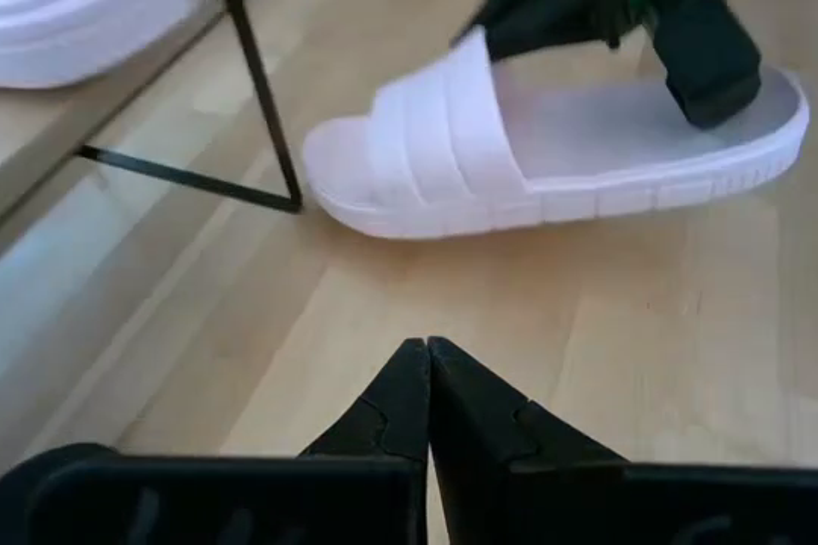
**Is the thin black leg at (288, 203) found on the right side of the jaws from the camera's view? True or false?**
false

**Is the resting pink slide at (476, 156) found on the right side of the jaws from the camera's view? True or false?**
true

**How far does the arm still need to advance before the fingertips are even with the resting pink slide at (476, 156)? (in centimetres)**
13.6

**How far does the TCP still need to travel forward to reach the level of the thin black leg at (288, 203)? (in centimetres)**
22.8

